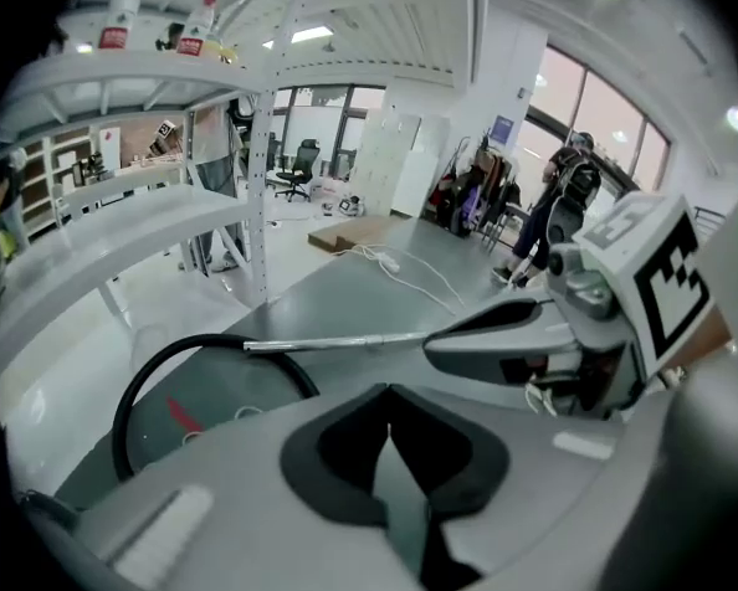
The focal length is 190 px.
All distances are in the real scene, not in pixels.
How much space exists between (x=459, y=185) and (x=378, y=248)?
6.794 feet

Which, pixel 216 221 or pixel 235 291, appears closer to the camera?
pixel 216 221

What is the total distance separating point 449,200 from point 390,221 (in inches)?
42.00

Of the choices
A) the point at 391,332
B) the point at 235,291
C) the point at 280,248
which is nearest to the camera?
the point at 391,332

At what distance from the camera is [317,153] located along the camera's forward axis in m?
2.980

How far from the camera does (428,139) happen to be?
241.7 cm

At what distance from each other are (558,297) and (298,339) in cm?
65.7

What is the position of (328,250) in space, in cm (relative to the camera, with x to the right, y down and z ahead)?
(-40.1, -44.6, 180.4)

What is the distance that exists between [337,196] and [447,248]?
2.836 meters

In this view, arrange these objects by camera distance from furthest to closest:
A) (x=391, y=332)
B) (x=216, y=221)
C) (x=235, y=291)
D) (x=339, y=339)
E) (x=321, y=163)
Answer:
(x=321, y=163), (x=235, y=291), (x=391, y=332), (x=339, y=339), (x=216, y=221)

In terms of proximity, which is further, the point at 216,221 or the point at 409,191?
the point at 409,191

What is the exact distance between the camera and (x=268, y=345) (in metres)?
0.520

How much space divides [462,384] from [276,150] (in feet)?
17.184

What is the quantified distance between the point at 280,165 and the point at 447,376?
17.343 feet

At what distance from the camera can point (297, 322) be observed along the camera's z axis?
67.2cm

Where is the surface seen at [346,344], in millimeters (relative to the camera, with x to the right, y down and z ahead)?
(-78, 165, 617)

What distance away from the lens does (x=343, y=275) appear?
99.3cm

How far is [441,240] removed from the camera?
7.232ft

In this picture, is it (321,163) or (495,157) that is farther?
(321,163)

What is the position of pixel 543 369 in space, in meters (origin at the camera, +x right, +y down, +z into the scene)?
(0.095, 0.042, 0.074)

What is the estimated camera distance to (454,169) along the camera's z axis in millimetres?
2430

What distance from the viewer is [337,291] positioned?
0.873 metres

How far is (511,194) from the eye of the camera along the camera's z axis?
2.261m
